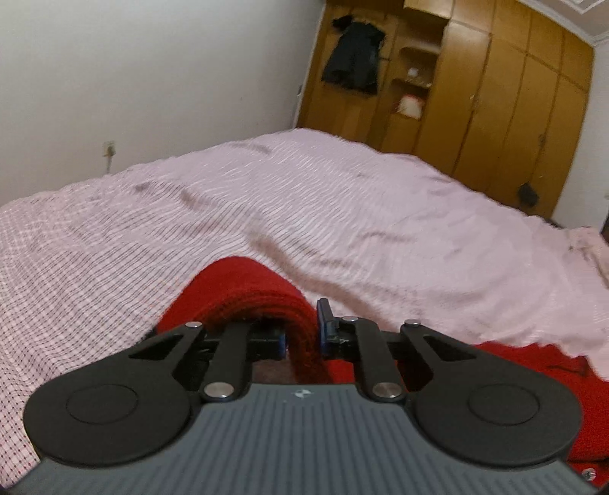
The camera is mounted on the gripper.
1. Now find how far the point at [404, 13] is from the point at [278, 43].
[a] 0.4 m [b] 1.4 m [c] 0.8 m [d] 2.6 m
b
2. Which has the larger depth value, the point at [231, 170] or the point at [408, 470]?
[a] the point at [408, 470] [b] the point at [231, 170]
b
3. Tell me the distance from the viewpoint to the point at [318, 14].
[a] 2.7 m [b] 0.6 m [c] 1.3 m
a
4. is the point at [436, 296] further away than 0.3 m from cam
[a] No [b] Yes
b
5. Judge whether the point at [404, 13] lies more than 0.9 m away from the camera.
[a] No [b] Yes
b
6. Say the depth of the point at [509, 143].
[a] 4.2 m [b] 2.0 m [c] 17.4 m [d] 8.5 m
b
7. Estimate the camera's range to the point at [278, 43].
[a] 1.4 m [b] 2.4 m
b
